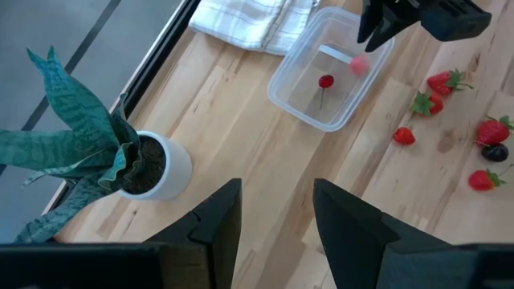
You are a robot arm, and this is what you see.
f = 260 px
In a horizontally mirrored copy of this shot, the larger strawberry located at (493, 132) sits on which side of the red cherry located at (325, 81), right or left? Return JSON. Answer: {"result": "left"}
Tearing strips off a print of this image starting at its bottom, which of the small strawberry located at (443, 83) or the larger strawberry located at (493, 132) is torn away first? Return JSON. Answer: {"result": "the larger strawberry"}
Moving sideways, through which edge could the larger strawberry located at (493, 132) leave the frame after the shorter trip: right or left? Return JSON. Answer: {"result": "right"}
If the red cherry located at (325, 81) rolls and bumps the small strawberry located at (443, 83), does the small strawberry located at (443, 83) get pushed left or right as the camera sees it? Return JSON. Answer: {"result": "right"}
Should a hand pushing the small strawberry located at (443, 83) toward the gripper rest on its left side, camera's view? Return JSON. Answer: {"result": "no"}
